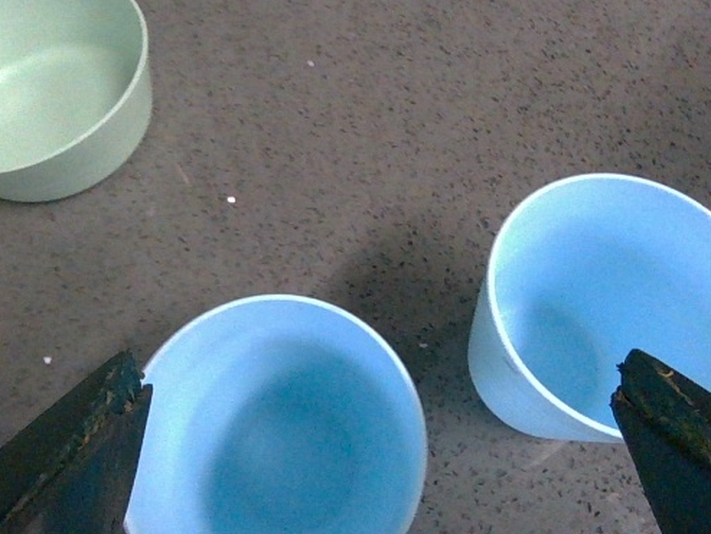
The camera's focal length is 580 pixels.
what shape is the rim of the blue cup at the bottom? round, like a circle
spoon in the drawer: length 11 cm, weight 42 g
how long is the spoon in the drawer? the spoon in the drawer is 11 cm long.
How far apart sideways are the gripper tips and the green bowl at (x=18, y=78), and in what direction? It comes to 16.4 cm left.
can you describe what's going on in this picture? a few empty, open-topped cups or bowls sit on a brownish-grey speckled surface, two of them light blue and one pale green in the top left corner. two dark gripper fingers poke in from the lower left and right edges.
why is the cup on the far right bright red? it's actually light blue, not red.
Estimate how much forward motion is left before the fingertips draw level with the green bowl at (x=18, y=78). 22.0 cm along the approach axis.
